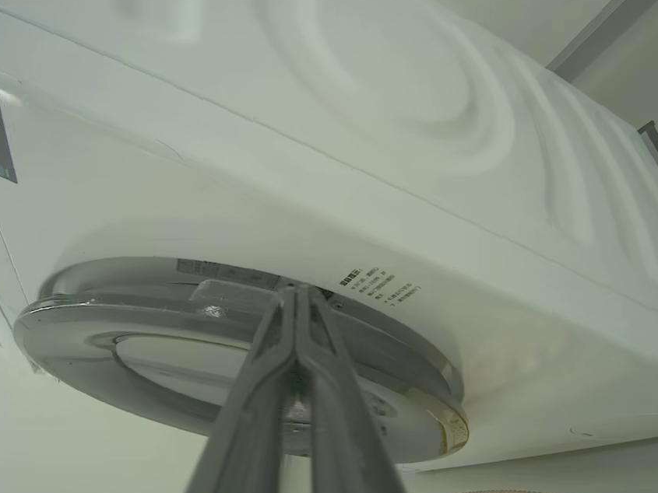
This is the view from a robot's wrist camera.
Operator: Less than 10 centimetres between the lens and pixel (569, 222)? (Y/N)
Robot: N
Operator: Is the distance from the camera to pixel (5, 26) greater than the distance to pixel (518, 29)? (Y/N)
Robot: N
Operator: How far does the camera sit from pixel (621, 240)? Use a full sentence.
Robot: The estimated depth of pixel (621, 240) from the camera is 37.6 centimetres.
